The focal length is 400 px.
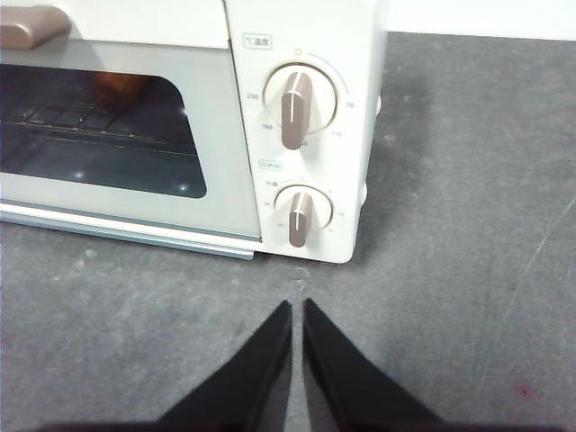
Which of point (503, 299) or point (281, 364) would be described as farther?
point (503, 299)

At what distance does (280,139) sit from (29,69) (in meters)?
0.142

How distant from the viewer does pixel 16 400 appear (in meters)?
0.250

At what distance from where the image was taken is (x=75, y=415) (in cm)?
24.4

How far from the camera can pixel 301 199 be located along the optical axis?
234 millimetres

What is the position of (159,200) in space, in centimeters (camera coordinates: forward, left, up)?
(28.2, 9.4, 1.0)

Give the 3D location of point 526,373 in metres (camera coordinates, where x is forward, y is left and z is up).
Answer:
(0.251, -0.142, -0.097)

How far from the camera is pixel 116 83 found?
0.219 meters

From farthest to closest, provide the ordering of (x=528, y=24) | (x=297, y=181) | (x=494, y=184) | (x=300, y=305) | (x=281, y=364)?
(x=528, y=24)
(x=494, y=184)
(x=297, y=181)
(x=300, y=305)
(x=281, y=364)

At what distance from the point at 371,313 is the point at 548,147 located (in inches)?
10.59

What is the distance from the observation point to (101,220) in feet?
1.008

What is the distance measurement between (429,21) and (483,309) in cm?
46.8

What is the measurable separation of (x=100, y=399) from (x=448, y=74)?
0.503 meters

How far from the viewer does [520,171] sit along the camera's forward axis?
381 mm

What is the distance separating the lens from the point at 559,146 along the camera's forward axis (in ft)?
1.328

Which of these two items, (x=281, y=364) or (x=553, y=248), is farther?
(x=553, y=248)

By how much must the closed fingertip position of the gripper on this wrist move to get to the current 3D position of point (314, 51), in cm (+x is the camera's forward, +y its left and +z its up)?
(5.4, -0.7, 10.1)

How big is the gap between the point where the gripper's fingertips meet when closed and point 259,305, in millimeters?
174

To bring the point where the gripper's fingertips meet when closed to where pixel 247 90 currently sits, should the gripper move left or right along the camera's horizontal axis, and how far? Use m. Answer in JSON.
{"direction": "left", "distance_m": 0.024}

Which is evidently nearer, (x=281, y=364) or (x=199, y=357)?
(x=281, y=364)

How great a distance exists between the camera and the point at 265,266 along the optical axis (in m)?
0.316

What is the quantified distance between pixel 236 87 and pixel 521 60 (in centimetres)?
48.3

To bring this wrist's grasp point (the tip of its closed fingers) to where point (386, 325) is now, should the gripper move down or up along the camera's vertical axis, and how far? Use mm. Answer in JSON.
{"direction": "down", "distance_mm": 46}

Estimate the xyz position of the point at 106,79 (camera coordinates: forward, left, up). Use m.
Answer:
(0.218, 0.101, 0.072)

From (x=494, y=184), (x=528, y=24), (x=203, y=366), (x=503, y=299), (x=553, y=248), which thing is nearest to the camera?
(x=203, y=366)

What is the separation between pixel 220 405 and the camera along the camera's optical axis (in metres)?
0.069

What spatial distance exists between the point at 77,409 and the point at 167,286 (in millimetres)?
95
